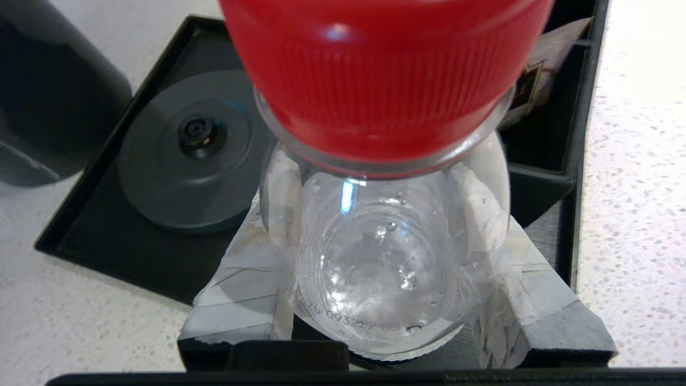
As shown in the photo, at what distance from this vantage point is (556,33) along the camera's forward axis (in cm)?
18.2

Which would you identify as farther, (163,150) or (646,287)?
(163,150)

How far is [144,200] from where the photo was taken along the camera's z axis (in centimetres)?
22.6

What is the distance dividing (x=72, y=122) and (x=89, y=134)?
1.4 cm

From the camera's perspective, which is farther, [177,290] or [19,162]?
[19,162]

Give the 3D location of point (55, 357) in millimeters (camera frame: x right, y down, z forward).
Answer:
(-173, 97, 204)

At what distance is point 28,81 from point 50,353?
0.18m

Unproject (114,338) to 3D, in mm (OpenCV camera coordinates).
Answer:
(-139, 86, 205)

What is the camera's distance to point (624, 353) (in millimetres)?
181

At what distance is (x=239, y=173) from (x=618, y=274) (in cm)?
23.7

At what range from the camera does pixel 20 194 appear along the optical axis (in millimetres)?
254

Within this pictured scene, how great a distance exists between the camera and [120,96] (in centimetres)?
28.4

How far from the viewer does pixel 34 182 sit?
25.8 cm

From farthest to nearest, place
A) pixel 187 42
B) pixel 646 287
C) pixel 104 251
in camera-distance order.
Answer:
pixel 187 42
pixel 104 251
pixel 646 287

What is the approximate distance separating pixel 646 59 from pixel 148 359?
40.7 centimetres

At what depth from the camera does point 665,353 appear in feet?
0.59

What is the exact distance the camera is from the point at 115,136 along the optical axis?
0.856ft

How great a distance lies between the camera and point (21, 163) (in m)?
0.26

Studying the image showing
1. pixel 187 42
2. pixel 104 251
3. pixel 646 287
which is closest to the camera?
pixel 646 287

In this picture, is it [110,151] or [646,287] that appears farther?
[110,151]

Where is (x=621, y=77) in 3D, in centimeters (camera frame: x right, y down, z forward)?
(21.0, -8.9, 25.8)

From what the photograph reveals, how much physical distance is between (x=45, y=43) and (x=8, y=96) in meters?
0.04

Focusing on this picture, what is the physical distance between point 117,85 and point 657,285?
401 millimetres
